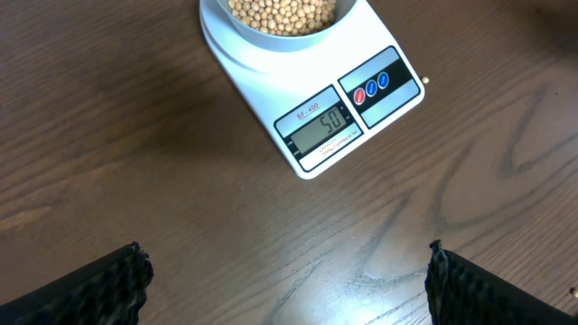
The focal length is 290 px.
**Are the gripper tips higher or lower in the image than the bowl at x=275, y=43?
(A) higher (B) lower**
B

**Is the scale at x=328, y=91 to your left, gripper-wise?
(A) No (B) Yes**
A

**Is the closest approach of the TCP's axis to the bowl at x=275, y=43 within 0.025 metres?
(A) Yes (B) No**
B

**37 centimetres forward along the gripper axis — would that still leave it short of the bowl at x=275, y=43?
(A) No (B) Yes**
A

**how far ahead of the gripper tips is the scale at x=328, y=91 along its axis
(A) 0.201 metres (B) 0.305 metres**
A

